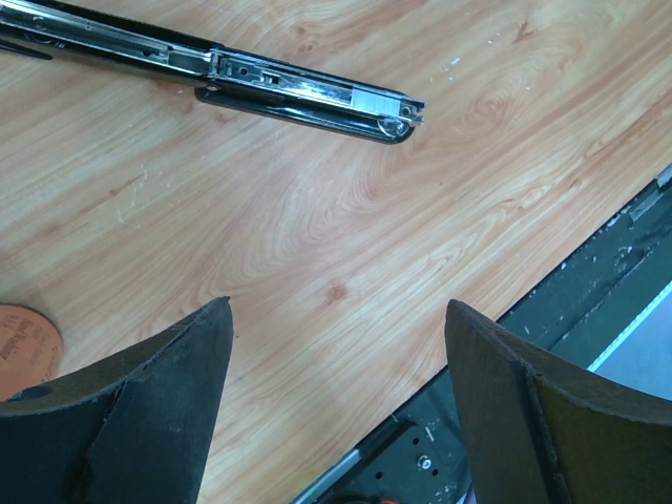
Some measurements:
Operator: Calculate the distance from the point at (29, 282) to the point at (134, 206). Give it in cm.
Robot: Around 6.9 cm
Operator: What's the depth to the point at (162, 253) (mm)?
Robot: Around 276 mm
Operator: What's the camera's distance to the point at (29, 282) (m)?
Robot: Around 0.249 m
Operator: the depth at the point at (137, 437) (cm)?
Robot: Around 7.8 cm
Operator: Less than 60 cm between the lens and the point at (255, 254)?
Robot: Yes
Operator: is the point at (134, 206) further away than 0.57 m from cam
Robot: No
